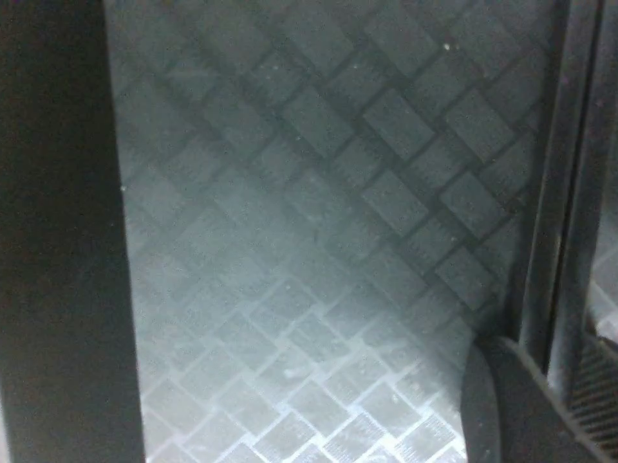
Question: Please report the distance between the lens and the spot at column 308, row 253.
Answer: 11.5 cm

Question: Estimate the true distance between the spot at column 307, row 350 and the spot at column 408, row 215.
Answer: 3.5 cm

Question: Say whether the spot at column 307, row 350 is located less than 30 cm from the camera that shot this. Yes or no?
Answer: yes

